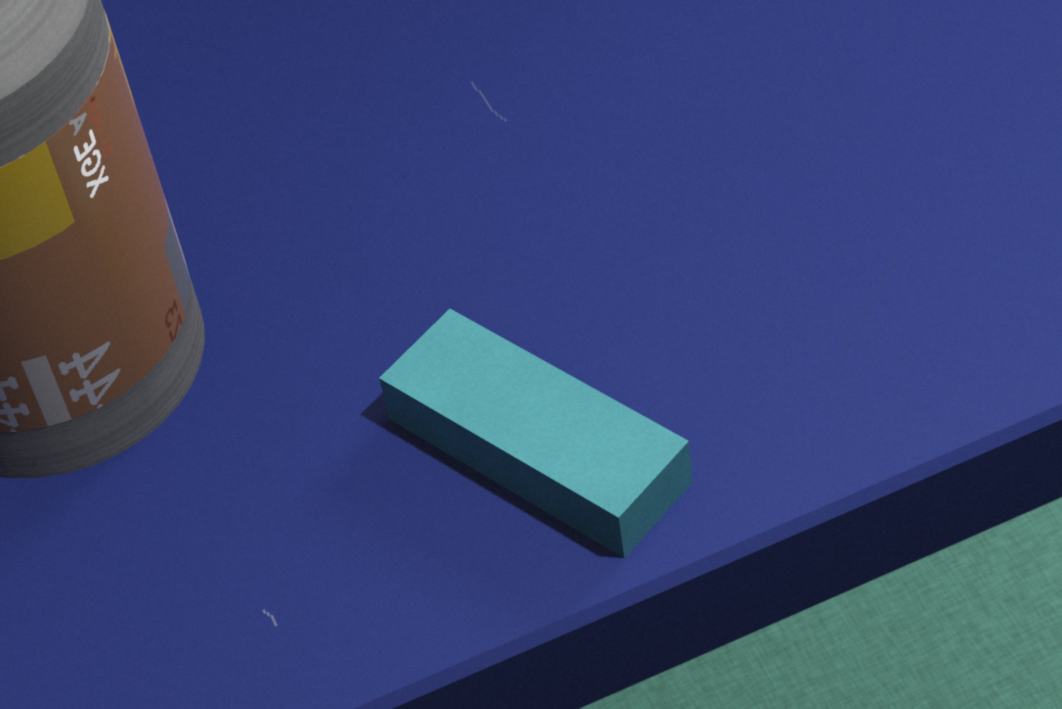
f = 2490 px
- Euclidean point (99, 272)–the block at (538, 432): 8.7 cm
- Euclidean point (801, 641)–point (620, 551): 100.2 cm
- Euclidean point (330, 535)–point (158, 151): 11.6 cm
